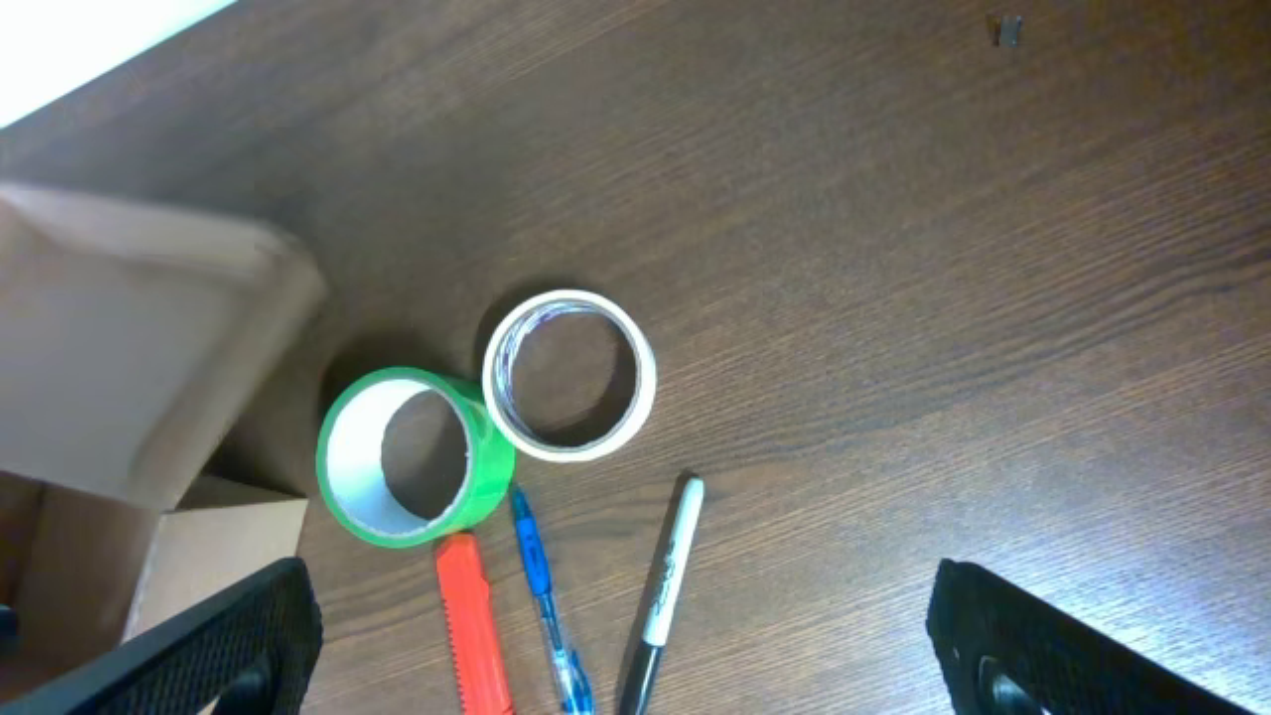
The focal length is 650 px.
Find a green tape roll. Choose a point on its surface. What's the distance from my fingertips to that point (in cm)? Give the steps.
Where the fingertips would meet: at (628, 592), depth ≈ 9.5 cm
Green tape roll: at (364, 505), depth ≈ 33.8 cm
Ahead = object depth - fingertip depth = 33.8 - 9.5 = 24.3 cm
Right of the fingertips ≈ -14.0 cm
Down from the fingertips ≈ 4.4 cm
Total distance = sqrt(ahead^2 + right^2 + down^2) = sqrt(24.3^2 + (-14.0)^2 + 4.4^2) = 28.4 cm
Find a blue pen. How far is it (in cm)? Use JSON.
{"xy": [566, 664], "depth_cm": 33.8}
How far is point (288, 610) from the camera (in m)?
0.086
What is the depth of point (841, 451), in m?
0.332
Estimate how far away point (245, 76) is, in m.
0.427
